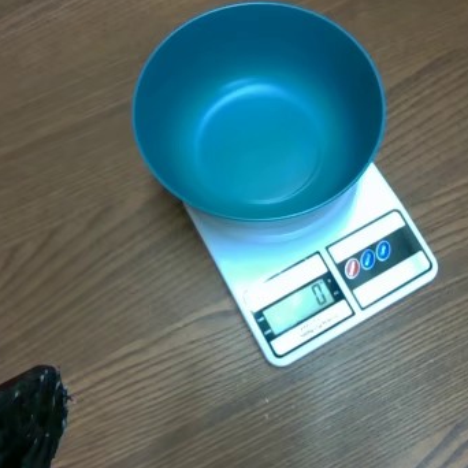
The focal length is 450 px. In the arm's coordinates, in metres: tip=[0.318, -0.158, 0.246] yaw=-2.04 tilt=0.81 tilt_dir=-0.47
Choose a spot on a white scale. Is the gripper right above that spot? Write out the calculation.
White scale: pixel (320, 285)
Going straight down, the gripper lands at: (277, 395)
Error right in the picture ≈ 0.032 m
Error up in the picture ≈ 0.079 m
Picture right, in the arm's axes = (cos(yaw), sin(yaw)) = (cos(-2.04), sin(-2.04)) = (-0.452, -0.892)
Picture up, in the arm's axes = (-sin(yaw), cos(yaw)) = (0.892, -0.452)
Move = error right × picture right + error up × picture up = 0.032 × (-0.452, -0.892) + 0.079 × (0.892, -0.452) = (0.056, -0.064) m
New position = tip + move = (0.318, -0.158) + (0.056, -0.064) = (0.374, -0.222) m
Distance to move = √(0.056² + (-0.064)²) = 0.085 m
Lined up (within 0.02 m)? 0.085 ≥ 0.02, so no
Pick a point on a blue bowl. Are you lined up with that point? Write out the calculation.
Blue bowl: pixel (257, 111)
Going straight down, the gripper lands at: (277, 395)
Error right in the picture ≈ -0.020 m
Error up in the picture ≈ 0.215 m
Picture right, in the arm's axes = (cos(yaw), sin(yaw)) = (cos(-2.04), sin(-2.04)) = (-0.452, -0.892)
Picture up, in the arm's axes = (-sin(yaw), cos(yaw)) = (0.892, -0.452)
Move = error right × picture right + error up × picture up = -0.020 × (-0.452, -0.892) + 0.215 × (0.892, -0.452) = (0.201, -0.079) m
New position = tip + move = (0.318, -0.158) + (0.201, -0.079) = (0.519, -0.237) m
Distance to move = √(0.201² + (-0.079)²) = 0.216 m
Lined up (within 0.02 m)? 0.216 ≥ 0.02, so no
